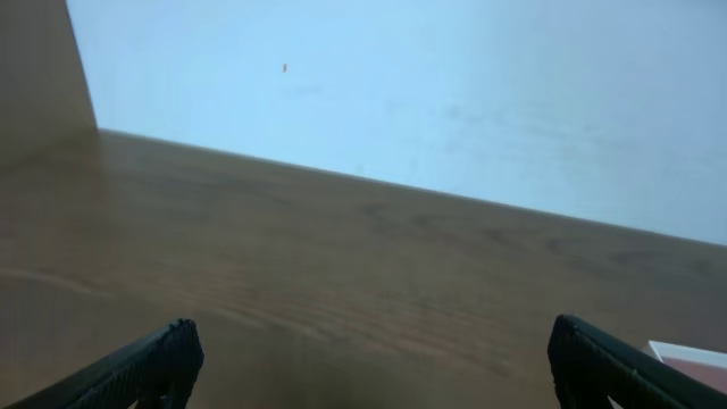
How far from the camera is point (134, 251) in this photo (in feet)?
1.402

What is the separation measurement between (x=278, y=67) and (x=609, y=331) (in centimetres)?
57.5

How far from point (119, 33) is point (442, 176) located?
573 mm

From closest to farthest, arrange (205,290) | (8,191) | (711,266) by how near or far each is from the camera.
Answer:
1. (205,290)
2. (8,191)
3. (711,266)

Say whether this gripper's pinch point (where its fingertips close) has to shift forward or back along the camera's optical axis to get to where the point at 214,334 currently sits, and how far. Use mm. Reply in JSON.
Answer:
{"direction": "forward", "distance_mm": 254}

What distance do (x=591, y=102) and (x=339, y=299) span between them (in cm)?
46.0

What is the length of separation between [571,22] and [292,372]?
1.792 ft

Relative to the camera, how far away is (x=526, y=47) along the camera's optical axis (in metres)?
0.511

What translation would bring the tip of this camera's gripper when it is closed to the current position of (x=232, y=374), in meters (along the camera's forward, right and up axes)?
(0.223, -0.115, -0.113)

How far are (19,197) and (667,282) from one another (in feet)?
2.966

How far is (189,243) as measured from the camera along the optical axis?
452 mm

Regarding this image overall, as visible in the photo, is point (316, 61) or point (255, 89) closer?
point (316, 61)

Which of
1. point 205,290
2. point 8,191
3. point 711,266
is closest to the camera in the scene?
point 205,290

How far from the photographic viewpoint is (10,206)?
465 mm

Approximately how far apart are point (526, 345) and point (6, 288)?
0.531m

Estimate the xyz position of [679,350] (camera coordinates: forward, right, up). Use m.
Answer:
(0.296, 0.254, -0.118)

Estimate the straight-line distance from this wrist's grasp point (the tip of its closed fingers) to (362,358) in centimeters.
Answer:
27.9

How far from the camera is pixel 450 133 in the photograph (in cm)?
59.1

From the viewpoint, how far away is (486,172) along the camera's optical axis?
61.7cm

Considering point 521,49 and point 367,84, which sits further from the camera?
point 367,84

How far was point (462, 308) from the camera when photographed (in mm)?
426

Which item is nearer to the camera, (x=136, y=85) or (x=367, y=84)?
(x=367, y=84)

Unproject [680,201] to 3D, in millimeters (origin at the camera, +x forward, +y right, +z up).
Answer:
(597, 515, 6)

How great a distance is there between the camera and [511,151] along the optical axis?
1.942ft

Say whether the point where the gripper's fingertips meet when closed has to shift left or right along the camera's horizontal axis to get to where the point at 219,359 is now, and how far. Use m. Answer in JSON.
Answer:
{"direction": "left", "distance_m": 0.130}

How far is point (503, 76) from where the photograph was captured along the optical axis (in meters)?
0.536

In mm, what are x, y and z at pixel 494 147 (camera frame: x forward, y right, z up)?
(592, 206, 94)
